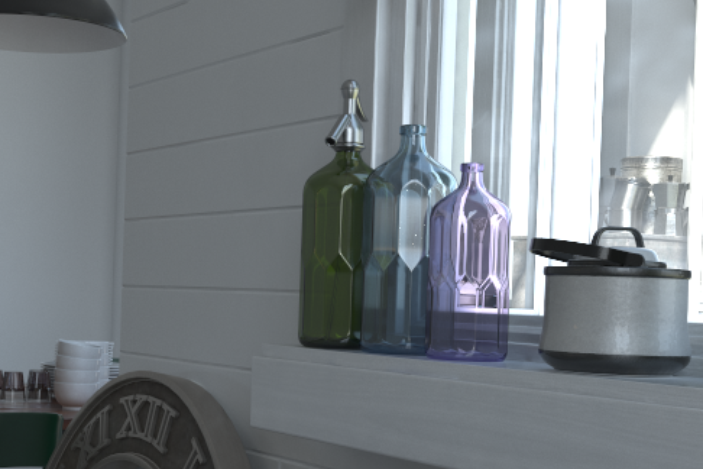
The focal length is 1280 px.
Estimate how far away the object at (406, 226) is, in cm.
187.2
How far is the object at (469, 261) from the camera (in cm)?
174.6
